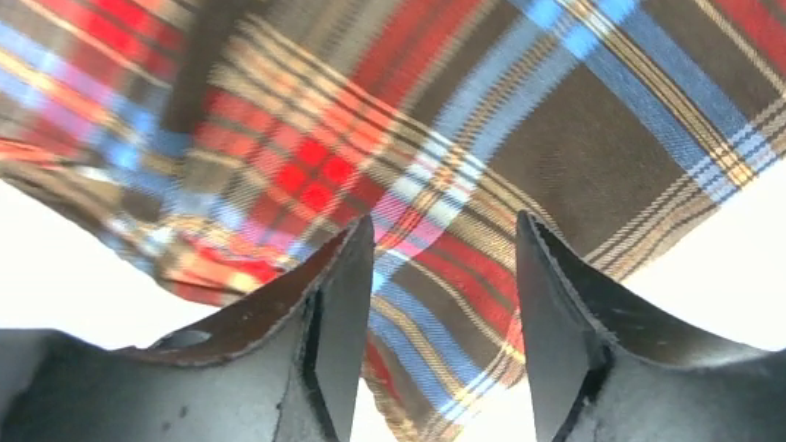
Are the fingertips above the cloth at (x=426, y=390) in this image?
Yes
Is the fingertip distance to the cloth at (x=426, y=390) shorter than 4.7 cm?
No
